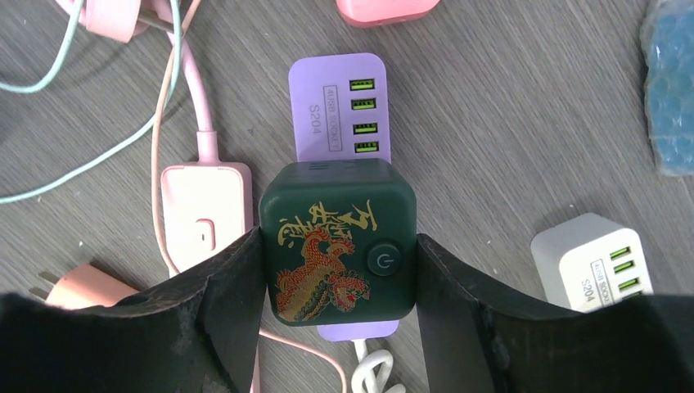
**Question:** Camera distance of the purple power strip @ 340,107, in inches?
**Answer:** roughly 7.0 inches

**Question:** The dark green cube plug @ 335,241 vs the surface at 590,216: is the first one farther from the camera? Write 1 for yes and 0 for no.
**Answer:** 0

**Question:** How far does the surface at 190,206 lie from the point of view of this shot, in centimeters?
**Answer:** roughly 19.0 centimeters

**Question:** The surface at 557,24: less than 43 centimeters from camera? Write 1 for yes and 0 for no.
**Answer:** 1

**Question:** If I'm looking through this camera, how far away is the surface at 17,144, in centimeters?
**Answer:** roughly 20.4 centimeters

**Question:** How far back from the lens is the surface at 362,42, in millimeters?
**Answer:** roughly 200 millimeters

